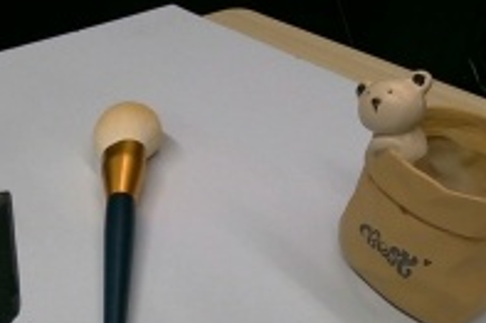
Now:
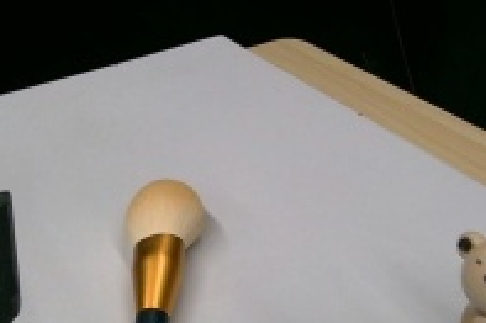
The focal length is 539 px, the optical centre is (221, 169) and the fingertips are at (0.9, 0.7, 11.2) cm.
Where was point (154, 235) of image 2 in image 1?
[119, 141]
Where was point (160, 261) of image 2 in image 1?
[125, 159]
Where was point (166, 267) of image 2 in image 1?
[130, 164]
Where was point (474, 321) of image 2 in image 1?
[371, 146]
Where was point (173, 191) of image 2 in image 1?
[135, 109]
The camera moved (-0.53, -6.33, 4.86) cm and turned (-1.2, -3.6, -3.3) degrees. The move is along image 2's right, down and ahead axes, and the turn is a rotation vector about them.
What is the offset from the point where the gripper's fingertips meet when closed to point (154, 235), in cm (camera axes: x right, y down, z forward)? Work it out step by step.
Match in image 1: (119, 141)
Lens distortion: small
Corrected for the turn = (119, 141) rotated by (1.2, 3.6, 3.3) degrees = (156, 125)
Disparity in y = 125 - 235 = -110 px
Pixels from centre = 125 - 169 = -44 px
Depth = (focal length * move down - pixels from centre * move ahead) / disparity = (539 * (-6.33) - (-44) * 4.86) / (-110) = (-3411.87 - (-213.84)) / (-110) = -3198.03 / (-110) = 29.1 cm
Right of the camera = (x - centre x) * depth / focal length = (154 - 221) * 29.1 / 539 = -3.6 cm
Down from the camera = (y - centre y) * depth / focal length = (235 - 169) * 29.1 / 539 = 3.6 cm
From the fingertips = (right, down, depth) - fingertips = (-3.6, 3.6, 29.1) - (0.9, 0.7, 11.2) = (-4.5, 2.9, 17.9) cm
Between the fingers? no
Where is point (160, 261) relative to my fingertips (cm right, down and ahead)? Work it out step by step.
Match in image 1: (125, 159)
Lens distortion: small
Corrected for the turn = (125, 159) rotated by (1.2, 3.6, 3.3) degrees = (161, 143)
Disparity in y = 143 - 261 = -118 px
Pixels from centre = 143 - 169 = -26 px
Depth = (focal length * move down - pixels from centre * move ahead) / disparity = (539 * (-6.33) - (-26) * 4.86) / (-118) = (-3411.87 - (-126.36)) / (-118) = -3285.51 / (-118) = 27.8 cm
Right of the camera = (x - centre x) * depth / focal length = (160 - 221) * 27.8 / 539 = -3.1 cm
Down from the camera = (y - centre y) * depth / focal length = (261 - 169) * 27.8 / 539 = 4.7 cm
From the fingertips = (right, down, depth) - fingertips = (-3.1, 4.7, 27.8) - (0.9, 0.7, 11.2) = (-4.0, 4.0, 16.6) cm
Between the fingers? no
